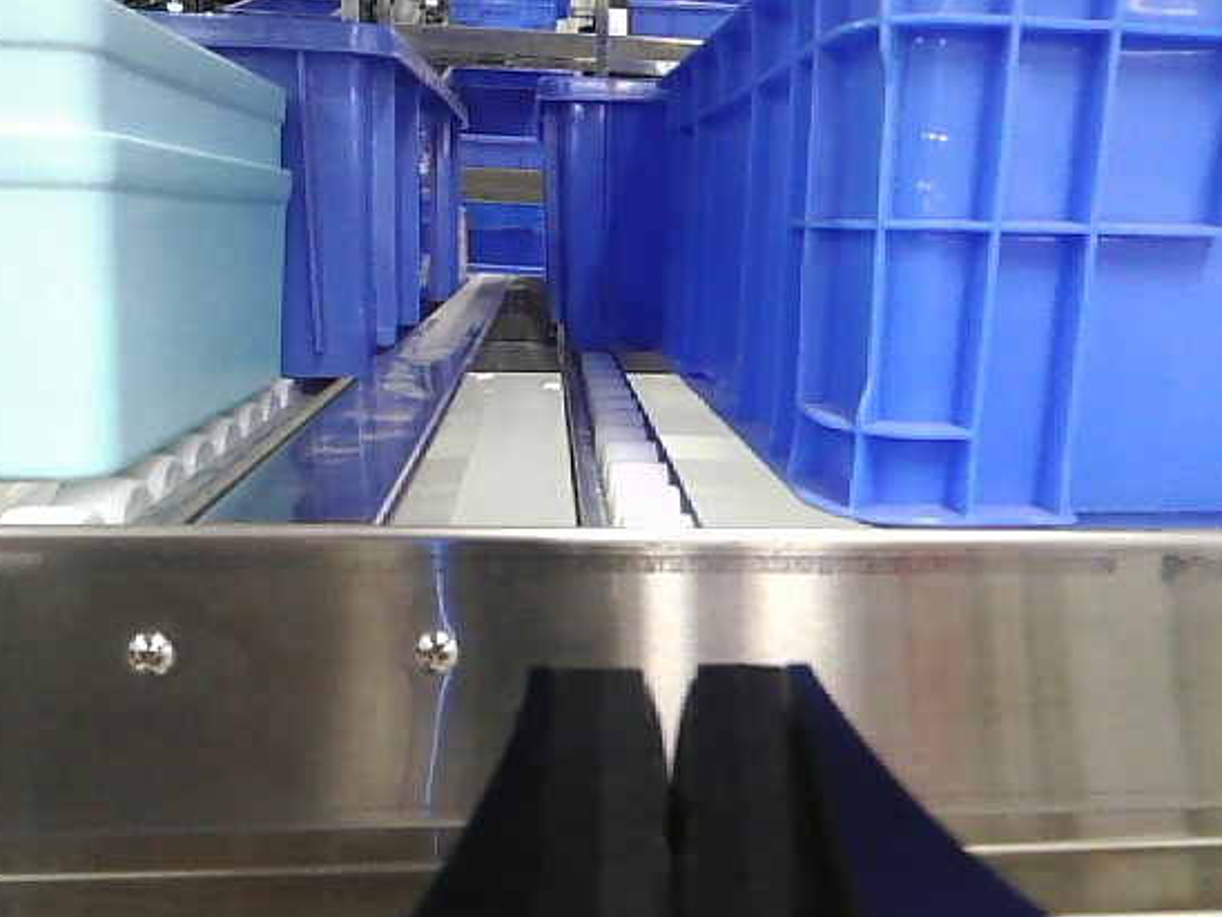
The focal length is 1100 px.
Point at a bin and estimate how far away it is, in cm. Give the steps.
Position in the image: (105, 246)
Edge pixels: (120, 5), (120, 469)
Span in pixels = 469 - 5 = 464 px
Actual span: about 13.4 cm
Distance from the camera = focal length * actual span / span in pixels = 1100 * 13.4 / 464 = 31.8 cm
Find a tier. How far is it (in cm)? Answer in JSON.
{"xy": [1062, 233], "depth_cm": 28.7}
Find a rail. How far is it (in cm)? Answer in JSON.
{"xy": [886, 703], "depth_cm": 24.2}
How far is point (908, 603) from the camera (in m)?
0.24
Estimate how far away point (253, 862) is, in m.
0.23
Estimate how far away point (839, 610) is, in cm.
23.7
